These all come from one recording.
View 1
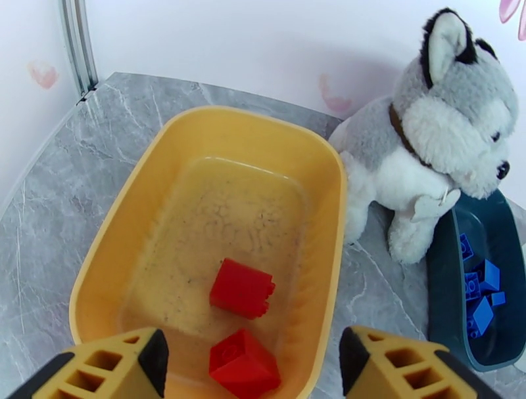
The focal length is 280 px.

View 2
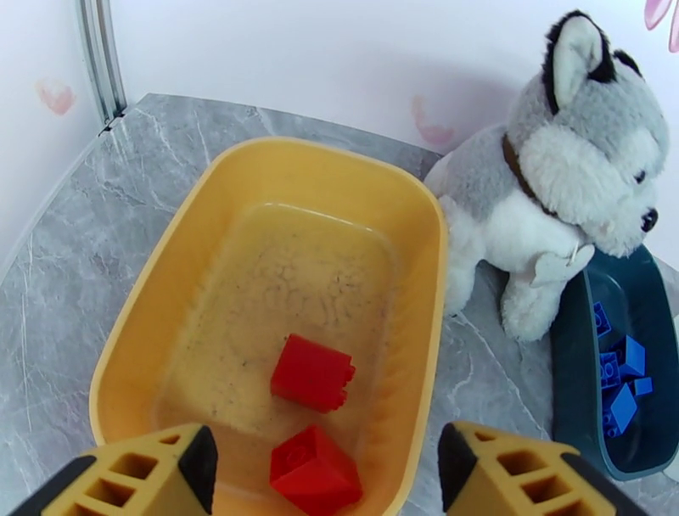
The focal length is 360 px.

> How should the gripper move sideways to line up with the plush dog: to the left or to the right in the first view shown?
right
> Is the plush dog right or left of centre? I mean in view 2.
right
